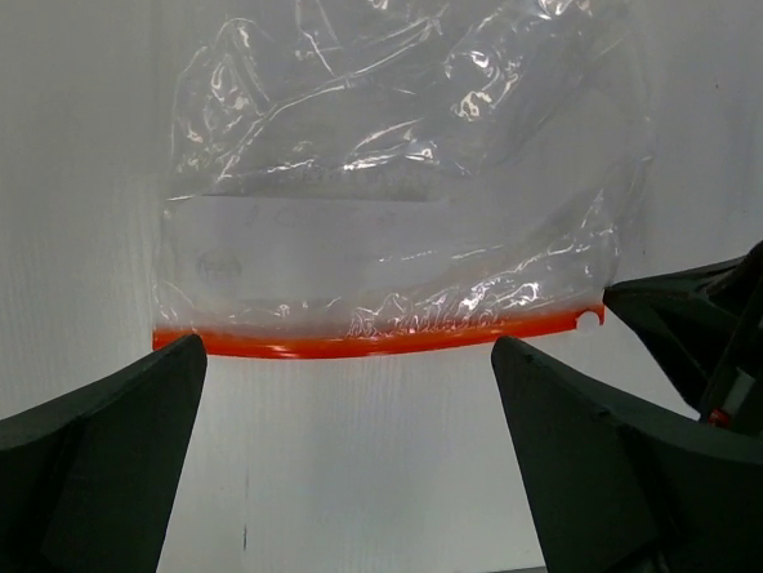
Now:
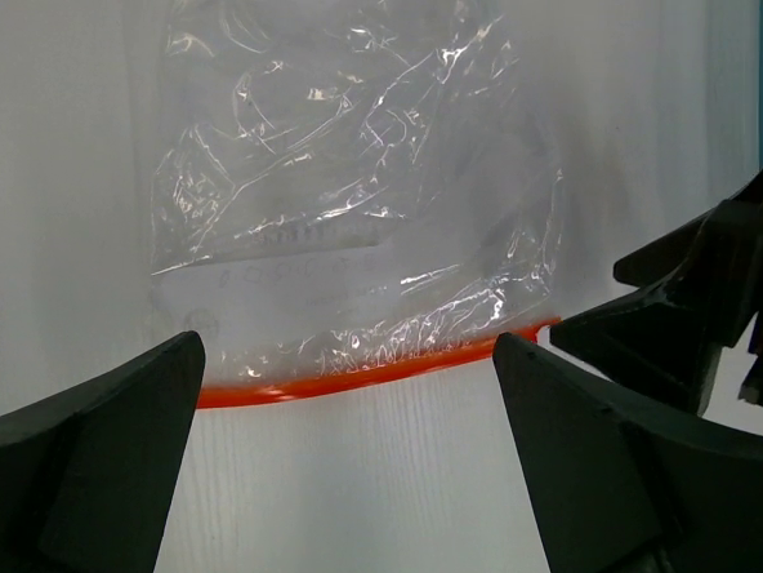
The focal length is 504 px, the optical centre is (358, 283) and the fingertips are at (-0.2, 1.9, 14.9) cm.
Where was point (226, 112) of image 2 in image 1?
[279, 12]
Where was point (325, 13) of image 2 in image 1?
out of view
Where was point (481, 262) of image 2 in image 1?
[541, 236]
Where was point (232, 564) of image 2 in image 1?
[240, 513]
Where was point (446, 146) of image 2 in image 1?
[533, 98]
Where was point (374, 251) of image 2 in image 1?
[426, 208]
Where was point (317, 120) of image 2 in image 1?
[392, 42]
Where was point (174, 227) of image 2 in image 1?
[197, 145]
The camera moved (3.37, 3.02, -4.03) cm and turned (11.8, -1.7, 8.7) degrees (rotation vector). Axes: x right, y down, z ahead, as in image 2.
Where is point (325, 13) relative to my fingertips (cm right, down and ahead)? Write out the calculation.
In image 1: out of view, so can't triangulate
Estimated depth ≈ 32.2 cm
Right of the camera ≈ -2.2 cm
Down from the camera ≈ -17.4 cm
Offset = (right, down, depth) − fingertips = (-2.2, -17.4, 32.2) − (-0.2, 1.9, 14.9) = (-2.0, -19.3, 17.3) cm
Between the fingers? no
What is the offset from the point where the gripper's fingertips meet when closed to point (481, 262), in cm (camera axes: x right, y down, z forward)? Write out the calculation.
In image 1: (541, 236)
Lens distortion: small
With the camera's turn undone = (541, 236) rotated by (-11.8, 1.7, -8.7) degrees = (556, 311)
Shift in x = 556 − 481 = 75 px
Pixels from centre = 556 − 358 = 198 px
Depth = (focal length × move right − pixels from centre × move ahead) ÷ shift = (504 × 3.37 − 198 × (-4.03)) ÷ 75 = (1698.48 − (-797.94)) ÷ 75 = 2496.42 ÷ 75 = 33.3 cm
Right of the camera = (x − centre x) × depth ÷ focal length = (481 − 358) × 33.3 ÷ 504 = 8.1 cm
Down from the camera = (y − centre y) × depth ÷ focal length = (262 − 283) × 33.3 ÷ 504 = -1.4 cm
Offset = (right, down, depth) − fingertips = (8.1, -1.4, 33.3) − (-0.2, 1.9, 14.9) = (8.3, -3.3, 18.4) cm
Between the fingers? no
